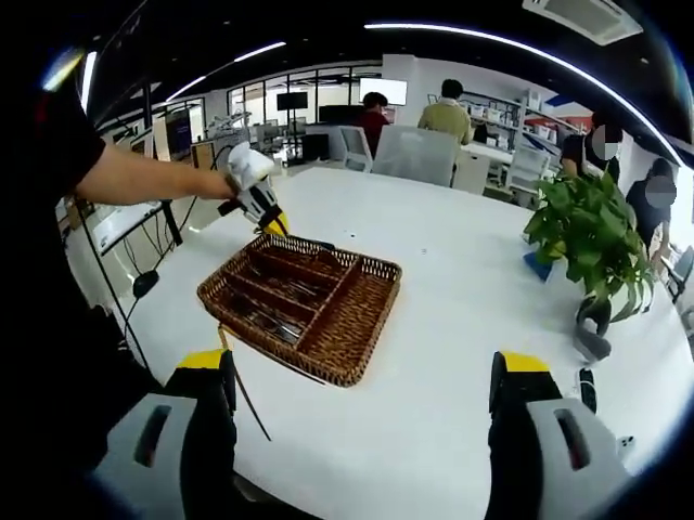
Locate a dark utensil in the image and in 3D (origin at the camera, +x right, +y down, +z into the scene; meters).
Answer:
[257, 418], at (-0.143, 0.235, 0.235)

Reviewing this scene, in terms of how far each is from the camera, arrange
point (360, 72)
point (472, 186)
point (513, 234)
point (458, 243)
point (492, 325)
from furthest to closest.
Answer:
1. point (360, 72)
2. point (472, 186)
3. point (513, 234)
4. point (458, 243)
5. point (492, 325)

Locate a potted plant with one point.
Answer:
[590, 245]

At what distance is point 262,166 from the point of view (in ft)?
1.157

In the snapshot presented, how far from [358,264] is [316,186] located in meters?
0.604

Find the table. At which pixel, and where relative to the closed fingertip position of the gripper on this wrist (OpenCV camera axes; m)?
[455, 270], offset (0.230, -0.011, 0.404)

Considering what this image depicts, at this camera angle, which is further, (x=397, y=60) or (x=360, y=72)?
(x=360, y=72)

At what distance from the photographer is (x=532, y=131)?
2951 mm

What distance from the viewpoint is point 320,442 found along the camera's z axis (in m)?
0.221

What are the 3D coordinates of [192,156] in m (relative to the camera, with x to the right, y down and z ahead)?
(-4.083, -2.355, 4.146)

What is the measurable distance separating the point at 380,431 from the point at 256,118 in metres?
6.813

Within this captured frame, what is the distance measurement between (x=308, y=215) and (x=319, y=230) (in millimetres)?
108

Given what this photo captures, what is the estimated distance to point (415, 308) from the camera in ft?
1.426

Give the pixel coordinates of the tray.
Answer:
(358,359)

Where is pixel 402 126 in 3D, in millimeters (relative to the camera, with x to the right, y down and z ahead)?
(249, -714, 1137)

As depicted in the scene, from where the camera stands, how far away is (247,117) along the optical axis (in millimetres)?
4484

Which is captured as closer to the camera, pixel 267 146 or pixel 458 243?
pixel 458 243

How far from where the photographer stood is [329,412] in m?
0.263

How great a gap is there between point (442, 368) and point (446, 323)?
102 millimetres

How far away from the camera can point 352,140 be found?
201.4cm

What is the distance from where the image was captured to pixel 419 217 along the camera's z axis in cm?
75.0
